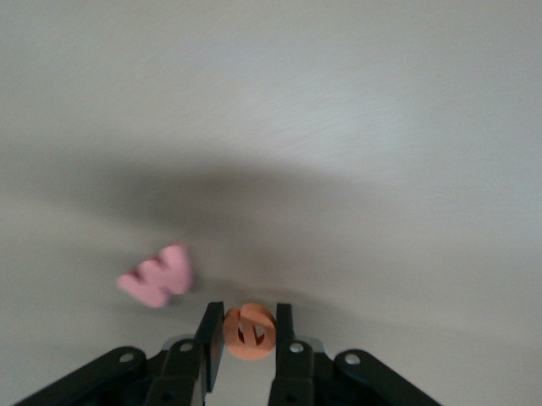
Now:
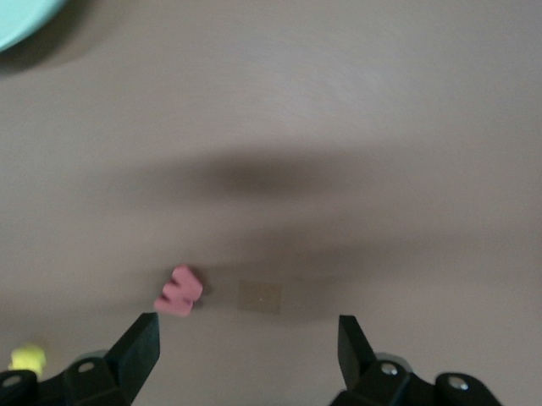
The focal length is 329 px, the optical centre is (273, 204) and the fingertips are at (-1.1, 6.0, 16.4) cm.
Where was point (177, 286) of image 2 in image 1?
[161, 268]
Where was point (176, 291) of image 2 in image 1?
[158, 273]
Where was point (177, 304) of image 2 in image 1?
[151, 290]
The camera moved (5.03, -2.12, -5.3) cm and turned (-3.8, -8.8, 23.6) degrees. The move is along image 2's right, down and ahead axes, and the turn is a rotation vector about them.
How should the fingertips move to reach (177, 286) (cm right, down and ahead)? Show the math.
In image 1: (161, 268)
Lens distortion: small
Without the rotation = (161, 268) rotated by (3.8, 8.8, -23.6) degrees = (243, 272)
Shift in x = 243 - 177 = 66 px
Pixels from centre = 243 - 273 = -30 px
Depth = (focal length * move right - pixels from centre * move ahead) / shift = (329 * 5.03 - (-30) * (-5.3)) / 66 = (1654.87 - 159) / 66 = 1495.87 / 66 = 22.7 cm
Right of the camera = (x - centre x) * depth / focal length = (177 - 273) * 22.7 / 329 = -6.6 cm
Down from the camera = (y - centre y) * depth / focal length = (286 - 204) * 22.7 / 329 = 5.7 cm
Offset = (right, down, depth) - fingertips = (-6.6, 5.7, 22.7) - (-1.1, 6.0, 16.4) = (-5.5, -0.3, 6.3) cm
Between the fingers? no
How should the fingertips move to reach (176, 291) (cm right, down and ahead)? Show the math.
In image 1: (158, 273)
Lens distortion: small
Without the rotation = (158, 273) rotated by (3.8, 8.8, -23.6) degrees = (243, 277)
Shift in x = 243 - 176 = 67 px
Pixels from centre = 243 - 273 = -30 px
Depth = (focal length * move right - pixels from centre * move ahead) / shift = (329 * 5.03 - (-30) * (-5.3)) / 67 = (1654.87 - 159) / 67 = 1495.87 / 67 = 22.3 cm
Right of the camera = (x - centre x) * depth / focal length = (176 - 273) * 22.3 / 329 = -6.6 cm
Down from the camera = (y - centre y) * depth / focal length = (291 - 204) * 22.3 / 329 = 5.9 cm
Offset = (right, down, depth) - fingertips = (-6.6, 5.9, 22.3) - (-1.1, 6.0, 16.4) = (-5.5, -0.1, 5.9) cm
Between the fingers? no
